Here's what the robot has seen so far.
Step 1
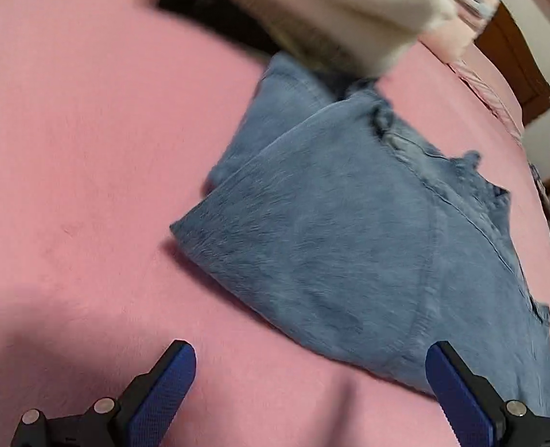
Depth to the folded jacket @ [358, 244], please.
174 millimeters
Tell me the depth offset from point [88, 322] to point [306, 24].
108 millimeters
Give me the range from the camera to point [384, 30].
199 millimeters
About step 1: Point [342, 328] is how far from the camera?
148 millimeters
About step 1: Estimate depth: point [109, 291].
115 millimeters
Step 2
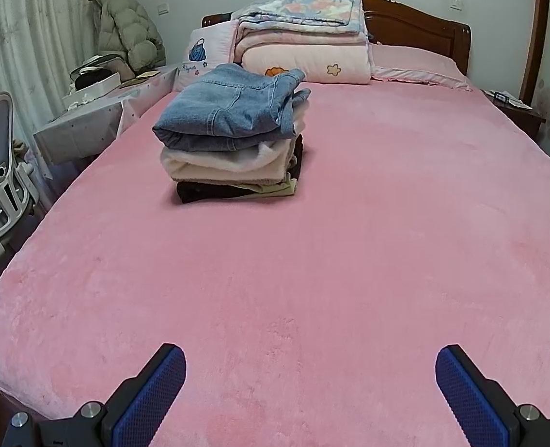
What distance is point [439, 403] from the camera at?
274 millimeters
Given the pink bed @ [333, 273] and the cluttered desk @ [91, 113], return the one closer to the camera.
The pink bed
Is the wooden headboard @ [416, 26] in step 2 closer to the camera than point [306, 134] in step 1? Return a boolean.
False
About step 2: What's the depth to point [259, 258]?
501 millimeters
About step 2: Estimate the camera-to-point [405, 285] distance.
424 millimeters
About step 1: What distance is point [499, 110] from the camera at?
1082 millimeters
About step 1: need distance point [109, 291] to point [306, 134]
145 millimeters
